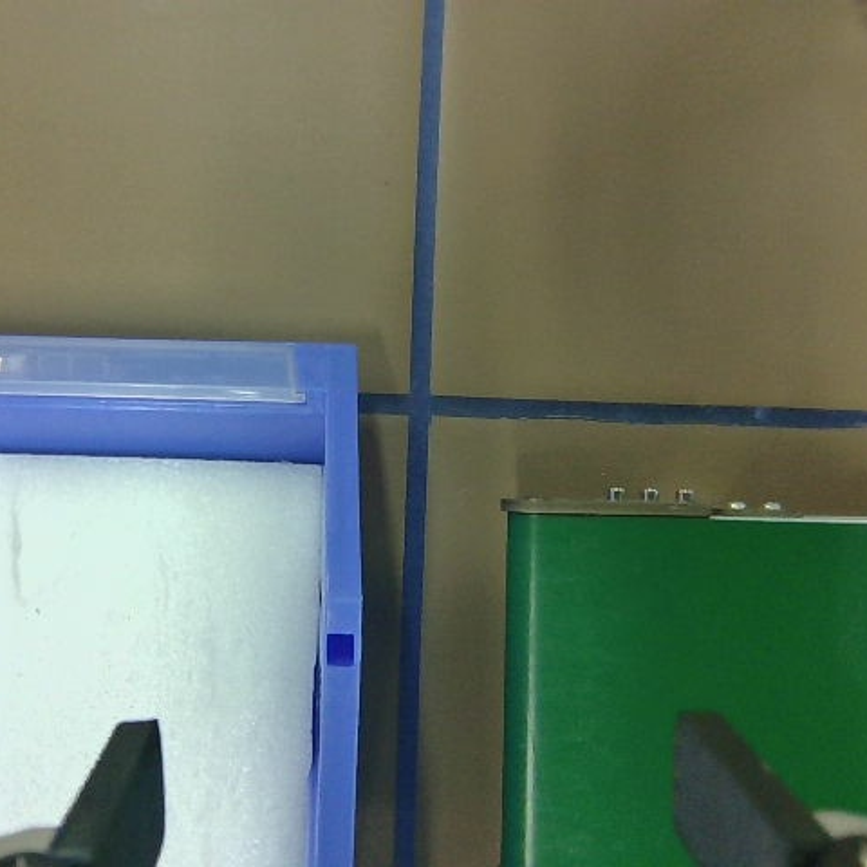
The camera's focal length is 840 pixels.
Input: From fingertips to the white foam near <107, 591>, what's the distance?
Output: 24 cm
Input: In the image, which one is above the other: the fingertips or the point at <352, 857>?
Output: the fingertips
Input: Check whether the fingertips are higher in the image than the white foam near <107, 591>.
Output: no
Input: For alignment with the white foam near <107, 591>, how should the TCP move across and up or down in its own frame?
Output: left by 12 cm; down by 3 cm
